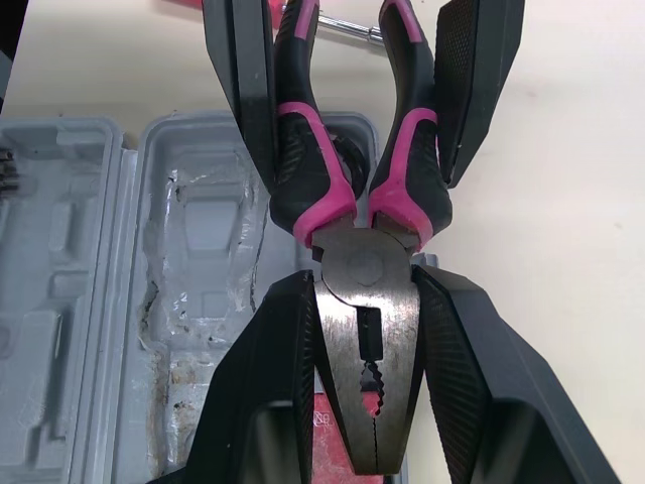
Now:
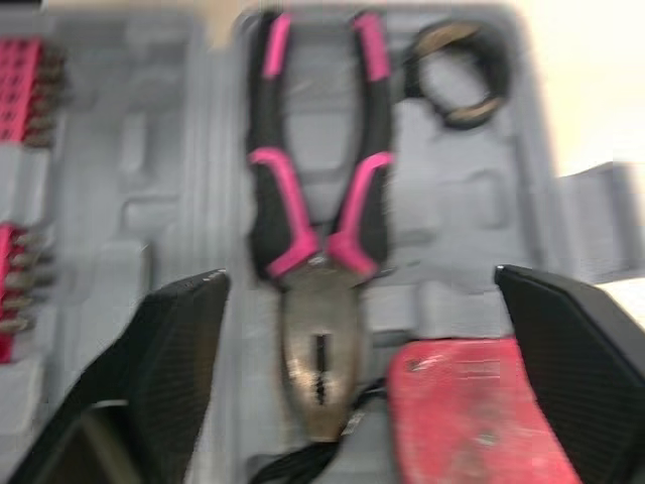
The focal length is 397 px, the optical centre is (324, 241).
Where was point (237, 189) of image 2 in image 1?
[133, 269]
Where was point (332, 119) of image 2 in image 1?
[223, 206]
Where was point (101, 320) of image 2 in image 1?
[19, 374]
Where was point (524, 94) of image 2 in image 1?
hidden
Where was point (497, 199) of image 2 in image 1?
hidden
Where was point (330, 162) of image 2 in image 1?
[217, 243]
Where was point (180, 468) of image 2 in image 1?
on the gripper
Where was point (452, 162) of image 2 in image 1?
hidden
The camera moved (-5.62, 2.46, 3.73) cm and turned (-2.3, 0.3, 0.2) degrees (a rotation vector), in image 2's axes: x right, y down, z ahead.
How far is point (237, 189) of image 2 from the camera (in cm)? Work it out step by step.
In image 1: (133, 269)
Lens distortion: small
Corrected for the turn = (133, 269) rotated by (2.3, -0.3, -0.2) degrees = (131, 254)
Parallax in x = 131 − 237 = -106 px
Pixels from centre = 131 − 324 = -193 px
Depth = (focal length × move right − pixels from centre × move ahead) ÷ parallax = (397 × (-5.62) − (-193) × 3.73) ÷ (-106) = (-2231.14 − (-719.89)) ÷ (-106) = -1511.25 ÷ (-106) = 14.3 cm
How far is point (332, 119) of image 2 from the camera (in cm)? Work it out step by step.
In image 1: (223, 206)
Lens distortion: small
Corrected for the turn = (223, 206) rotated by (2.3, -0.3, -0.2) degrees = (220, 190)
Parallax in x = 220 − 332 = -112 px
Pixels from centre = 220 − 324 = -104 px
Depth = (focal length × move right − pixels from centre × move ahead) ÷ parallax = (397 × (-5.62) − (-104) × 3.73) ÷ (-112) = (-2231.14 − (-387.92)) ÷ (-112) = -1843.22 ÷ (-112) = 16.5 cm
